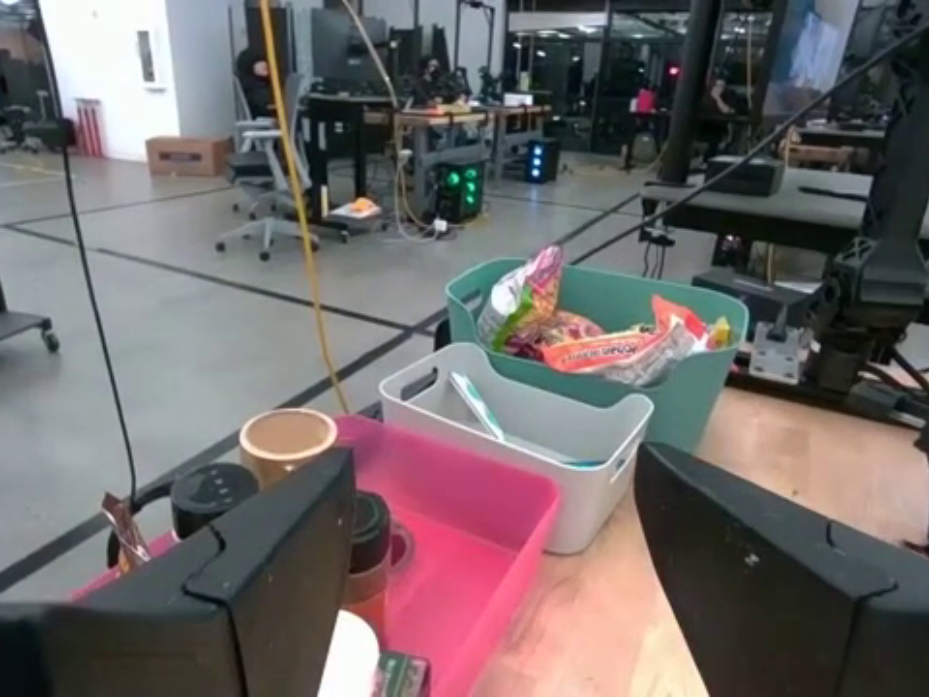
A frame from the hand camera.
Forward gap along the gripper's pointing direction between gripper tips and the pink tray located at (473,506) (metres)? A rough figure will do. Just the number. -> 0.30
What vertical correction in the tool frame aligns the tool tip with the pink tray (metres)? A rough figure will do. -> 0.20 down
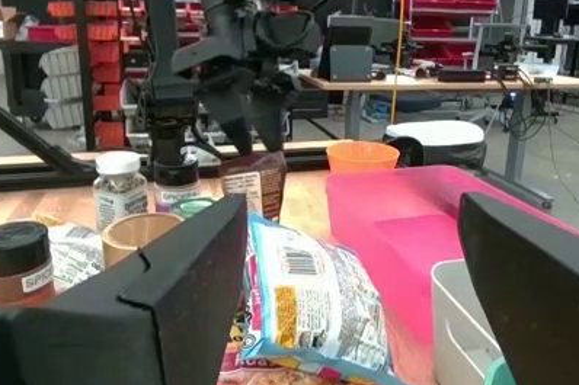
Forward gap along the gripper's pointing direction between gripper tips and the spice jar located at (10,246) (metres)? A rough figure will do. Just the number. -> 0.17
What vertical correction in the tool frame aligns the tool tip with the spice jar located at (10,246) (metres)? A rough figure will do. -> 0.13 down
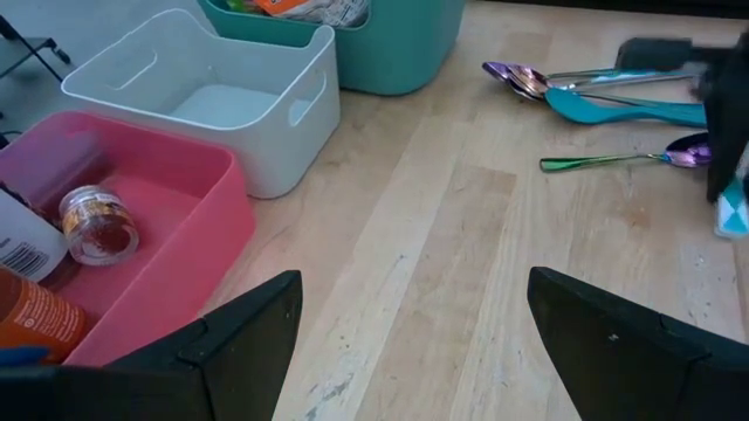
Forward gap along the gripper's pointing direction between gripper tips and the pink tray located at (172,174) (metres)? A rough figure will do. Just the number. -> 0.20
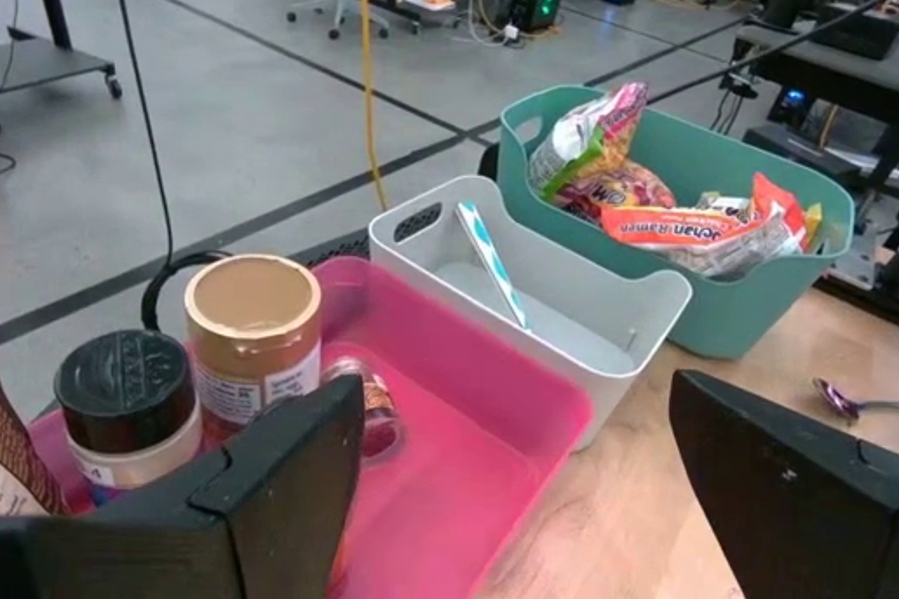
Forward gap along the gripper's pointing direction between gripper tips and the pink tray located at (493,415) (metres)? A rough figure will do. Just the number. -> 0.20
